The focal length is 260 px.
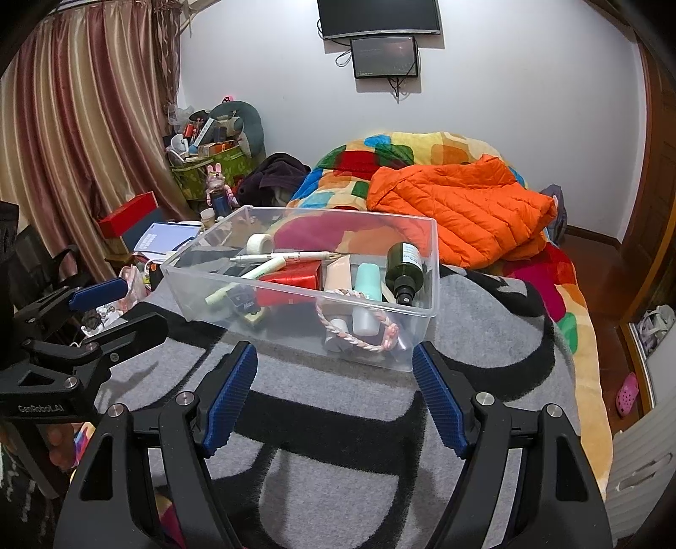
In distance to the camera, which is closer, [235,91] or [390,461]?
[390,461]

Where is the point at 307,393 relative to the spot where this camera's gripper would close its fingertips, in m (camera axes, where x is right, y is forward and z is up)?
(-0.021, 0.065, -0.054)

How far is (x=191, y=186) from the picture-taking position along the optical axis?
170.2 cm

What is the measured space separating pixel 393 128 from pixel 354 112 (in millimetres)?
281

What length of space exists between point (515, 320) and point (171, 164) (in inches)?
88.84

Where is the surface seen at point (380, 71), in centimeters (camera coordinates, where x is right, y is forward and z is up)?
(29.7, 119.4, 127.2)

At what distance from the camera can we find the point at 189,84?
153.8cm

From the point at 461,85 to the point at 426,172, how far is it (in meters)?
1.232

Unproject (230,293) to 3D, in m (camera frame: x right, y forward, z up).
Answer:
(-0.087, 0.213, -0.011)

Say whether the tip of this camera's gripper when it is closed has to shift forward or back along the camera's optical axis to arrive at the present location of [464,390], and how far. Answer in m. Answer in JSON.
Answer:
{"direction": "back", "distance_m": 0.053}

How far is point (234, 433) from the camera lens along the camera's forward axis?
0.163 metres

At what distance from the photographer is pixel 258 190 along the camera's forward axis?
1.012 m

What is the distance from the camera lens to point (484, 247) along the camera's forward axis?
0.431m

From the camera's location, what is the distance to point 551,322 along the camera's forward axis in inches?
7.95

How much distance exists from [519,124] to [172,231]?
6.623 feet

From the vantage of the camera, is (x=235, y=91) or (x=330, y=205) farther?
(x=235, y=91)

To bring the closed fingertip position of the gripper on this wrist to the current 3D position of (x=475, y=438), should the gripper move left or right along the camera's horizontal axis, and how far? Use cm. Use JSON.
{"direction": "right", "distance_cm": 4.1}

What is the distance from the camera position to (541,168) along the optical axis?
4.059 ft

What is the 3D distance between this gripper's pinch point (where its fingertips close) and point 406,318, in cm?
6.3

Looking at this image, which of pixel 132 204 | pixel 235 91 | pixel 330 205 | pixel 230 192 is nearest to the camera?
pixel 330 205

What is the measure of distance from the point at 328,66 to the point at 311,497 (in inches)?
77.18

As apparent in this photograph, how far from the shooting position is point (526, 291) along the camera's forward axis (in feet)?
0.881

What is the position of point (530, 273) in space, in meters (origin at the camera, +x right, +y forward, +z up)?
(0.437, 0.453, 0.016)

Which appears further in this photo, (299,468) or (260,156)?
(260,156)

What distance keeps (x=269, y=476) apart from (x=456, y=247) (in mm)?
468

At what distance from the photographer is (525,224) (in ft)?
1.380

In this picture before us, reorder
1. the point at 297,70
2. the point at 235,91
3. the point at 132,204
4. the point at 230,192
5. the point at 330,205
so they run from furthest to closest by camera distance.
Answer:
1. the point at 235,91
2. the point at 297,70
3. the point at 230,192
4. the point at 132,204
5. the point at 330,205
